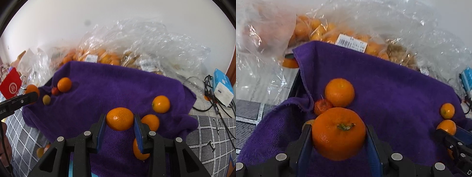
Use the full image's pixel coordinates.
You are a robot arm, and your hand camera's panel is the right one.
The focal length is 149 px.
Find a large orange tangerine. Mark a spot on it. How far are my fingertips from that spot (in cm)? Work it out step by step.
Where the fingertips would meet: at (338, 129), depth ≈ 13.1 cm
Large orange tangerine: at (338, 132), depth ≈ 9.5 cm
Forward = object depth − fingertip depth = 9.5 − 13.1 = -3.6 cm
Right of the fingertips ≈ 0.0 cm
Down from the fingertips ≈ -0.7 cm
Distance = √(forward² + right² + down²) = √((-3.6)² + 0.0² + (-0.7)²) = 3.7 cm
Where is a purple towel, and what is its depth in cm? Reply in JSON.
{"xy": [389, 97], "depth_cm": 24.0}
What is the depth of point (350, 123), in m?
0.10
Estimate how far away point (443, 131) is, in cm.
16.3
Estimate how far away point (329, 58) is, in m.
0.24
